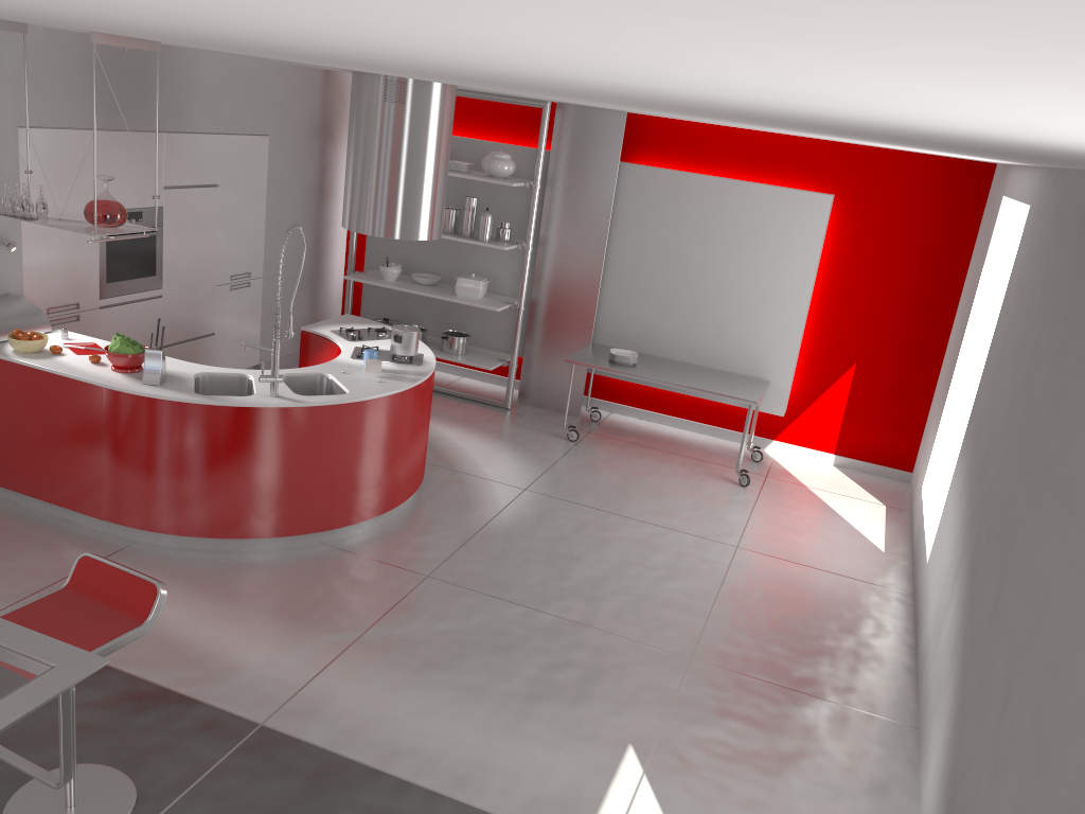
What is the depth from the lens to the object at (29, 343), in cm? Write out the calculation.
Edge pixels: (8, 341), (47, 341)
Real span across the view ≈ 22.0 cm
Span in the image = 47 - 8 = 39 px
Focal length ≈ 940 px
Distance = focal length * real span / span in the image = 940 * 22.0 / 39 = 530.3 cm
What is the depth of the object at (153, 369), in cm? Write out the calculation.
Edge pixels: (156, 349), (152, 385)
Real span across the view ≈ 19.1 cm
Span in the image = sqrt((156 - 152)^2 + (385 - 349)^2) = 36 px
Distance = focal length * real span / span in the image = 940 * 19.1 / 36 = 498.7 cm
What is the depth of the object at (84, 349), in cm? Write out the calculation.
Edge pixels: (68, 348), (103, 348)
Real span across the view ≈ 20.2 cm
Span in the image = 103 - 68 = 35 px
Distance = focal length * real span / span in the image = 940 * 20.2 / 35 = 542.5 cm
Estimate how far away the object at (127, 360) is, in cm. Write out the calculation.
Edge pixels: (106, 354), (144, 360)
Real span across the view ≈ 21.4 cm
Span in the image = sqrt((144 - 106)^2 + (360 - 354)^2) = 38 px
Distance = focal length * real span / span in the image = 940 * 21.4 / 38 = 529.4 cm
